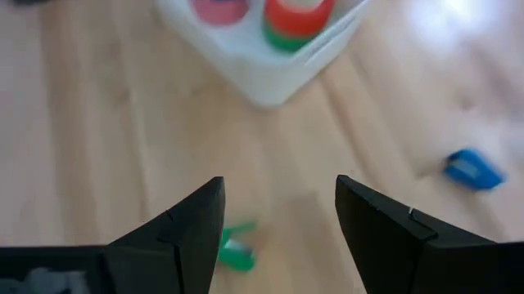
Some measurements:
Input: Along the tool's pointing axis, how far past the tip is the red roll at column 297, row 24 (cm)? A rough figure will do.
Output: 15cm or so.
Input: Along the tool's pointing axis, how far past the tip is the green tape roll at column 284, row 43 (cm)? A rough figure will do.
Output: 17cm or so.
Input: By how much, and which way, is the red roll at column 297, row 24 off to the side of the gripper (cm)? A rough figure will do.
Output: It comes to 2cm right.
Input: Robot, how far up or down in your own frame do you need to shift to line up with the red roll at column 297, row 24 (cm)? A rough figure will do.
Output: Roughly 7cm up.
